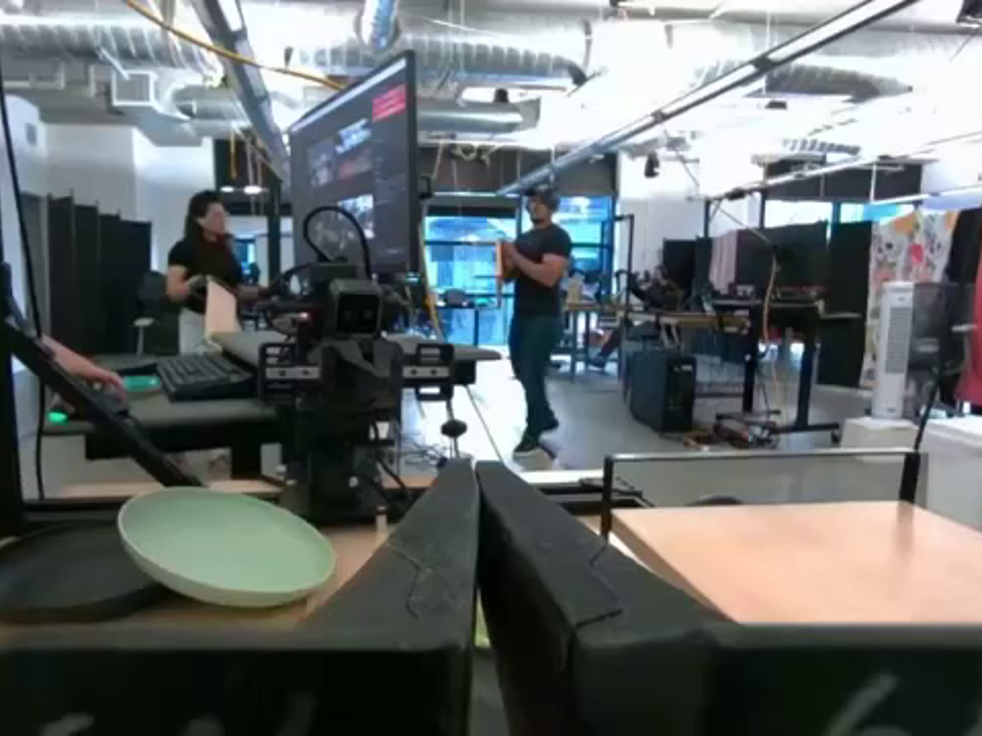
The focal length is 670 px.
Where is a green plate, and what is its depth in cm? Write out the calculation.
Position in the image: (213, 542)
Endpoints: (120, 533), (333, 564)
Apparent size = sqrt((333 - 120)^2 + (564 - 533)^2) = 215 px
Actual size ≈ 18.0 cm
Depth = focal length * actual size / apparent size = 670 * 18.0 / 215 = 56.1 cm
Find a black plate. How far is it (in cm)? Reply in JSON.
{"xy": [56, 579], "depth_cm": 59.3}
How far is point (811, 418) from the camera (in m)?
4.719
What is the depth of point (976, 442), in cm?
255.2
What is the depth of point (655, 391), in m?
4.841
